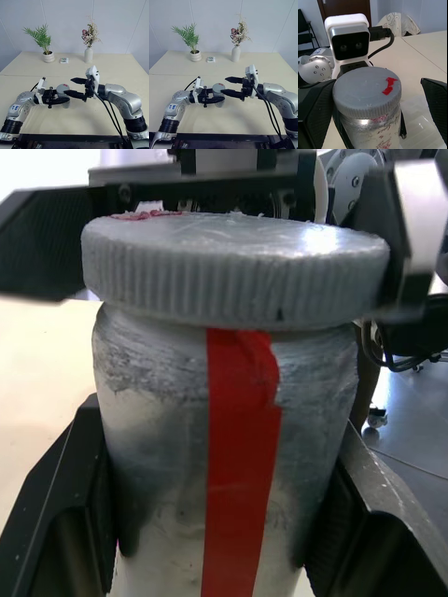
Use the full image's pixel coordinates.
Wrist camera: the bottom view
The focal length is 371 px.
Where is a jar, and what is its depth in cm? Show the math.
Position in the image: (226, 484)
Edge pixels: (99, 405), (351, 405)
Size in pixels = 351 - 99 = 252 px
Real size ≈ 4.2 cm
Depth = focal length × real size / size in pixels = 371 × 4.2 / 252 = 6.2 cm
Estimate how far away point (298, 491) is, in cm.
6.1
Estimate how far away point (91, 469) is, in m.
0.06
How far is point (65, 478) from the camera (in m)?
0.06
